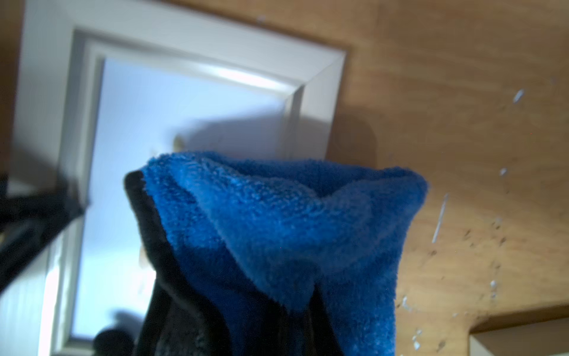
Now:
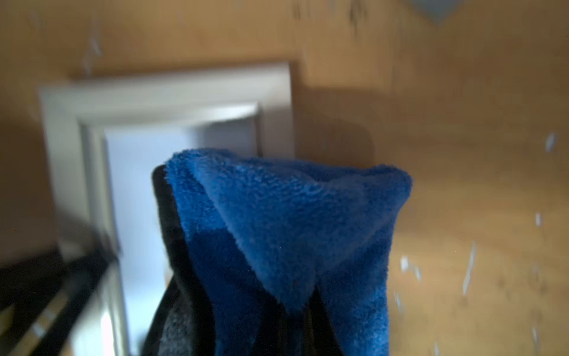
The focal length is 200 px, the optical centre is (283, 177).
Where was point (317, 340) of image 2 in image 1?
on the gripper
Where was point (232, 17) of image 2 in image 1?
out of view
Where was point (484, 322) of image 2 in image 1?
[449, 272]
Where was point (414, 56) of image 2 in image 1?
out of view
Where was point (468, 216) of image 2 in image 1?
[441, 168]
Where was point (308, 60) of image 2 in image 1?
out of view
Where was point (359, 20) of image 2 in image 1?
out of view
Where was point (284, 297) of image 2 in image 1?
on the gripper
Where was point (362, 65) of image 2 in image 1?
out of view
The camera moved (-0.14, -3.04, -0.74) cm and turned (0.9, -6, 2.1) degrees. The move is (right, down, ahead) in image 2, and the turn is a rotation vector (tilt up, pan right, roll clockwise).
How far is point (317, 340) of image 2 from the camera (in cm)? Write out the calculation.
Match in image 1: it moves with the camera, so can't triangulate
Depth ≈ 5.9 cm
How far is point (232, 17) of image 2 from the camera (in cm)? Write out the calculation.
Match in image 1: out of view, so can't triangulate
Depth ≈ 12.5 cm
